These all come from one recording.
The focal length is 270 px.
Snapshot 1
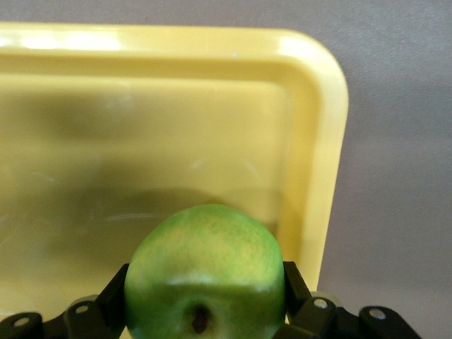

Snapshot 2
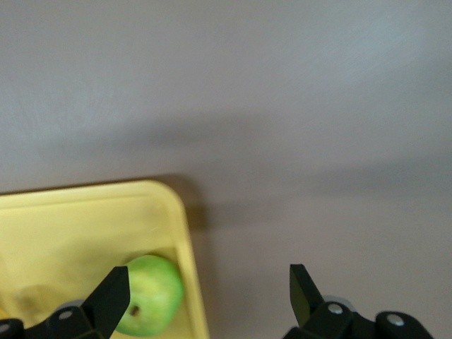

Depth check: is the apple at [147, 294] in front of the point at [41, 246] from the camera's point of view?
Yes
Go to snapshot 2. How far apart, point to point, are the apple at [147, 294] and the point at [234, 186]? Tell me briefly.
Roughly 14.1 cm in a straight line.
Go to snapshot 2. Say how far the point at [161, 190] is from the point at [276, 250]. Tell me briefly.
Around 14.7 cm.
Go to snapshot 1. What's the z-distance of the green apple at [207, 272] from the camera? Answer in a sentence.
That's 10.9 cm.
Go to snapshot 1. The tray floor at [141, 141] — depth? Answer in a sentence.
The depth is 16.9 cm.
